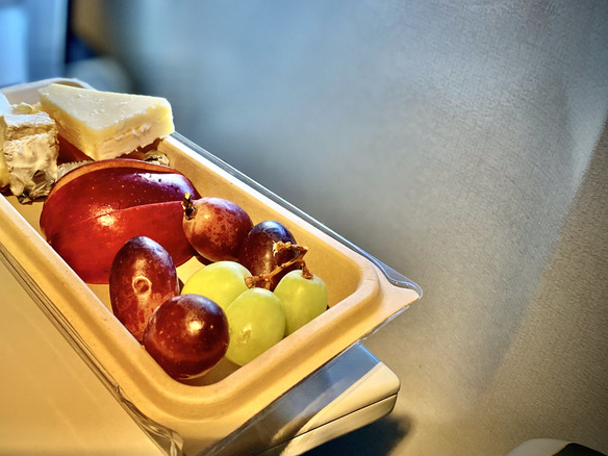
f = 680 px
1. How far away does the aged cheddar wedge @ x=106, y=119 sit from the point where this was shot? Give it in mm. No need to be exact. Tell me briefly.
260 millimeters from the camera.
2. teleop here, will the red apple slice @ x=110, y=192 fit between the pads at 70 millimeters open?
yes
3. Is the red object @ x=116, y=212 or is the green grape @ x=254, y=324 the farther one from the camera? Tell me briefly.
The red object is further away.
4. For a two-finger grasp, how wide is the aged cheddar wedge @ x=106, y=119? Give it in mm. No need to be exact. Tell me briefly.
Probably around 27 millimeters.
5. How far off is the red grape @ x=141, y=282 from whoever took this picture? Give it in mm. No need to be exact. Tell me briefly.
About 199 millimeters.
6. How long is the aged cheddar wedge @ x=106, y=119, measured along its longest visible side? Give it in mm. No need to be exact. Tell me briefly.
That's around 52 millimeters.
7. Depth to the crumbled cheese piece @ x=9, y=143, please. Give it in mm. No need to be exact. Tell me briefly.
About 254 millimeters.
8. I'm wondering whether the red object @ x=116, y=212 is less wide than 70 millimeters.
yes
